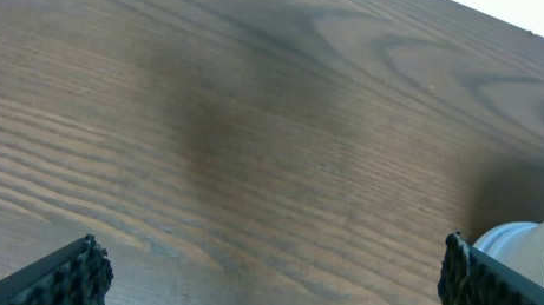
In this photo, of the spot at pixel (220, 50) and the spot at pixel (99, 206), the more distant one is the spot at pixel (220, 50).
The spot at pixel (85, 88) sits 31.7 centimetres from the camera.
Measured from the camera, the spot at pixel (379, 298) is 32.2 centimetres away.
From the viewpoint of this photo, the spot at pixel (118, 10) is 34.2 centimetres away.
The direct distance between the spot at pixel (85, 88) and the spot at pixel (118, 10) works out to 8.2 centimetres.
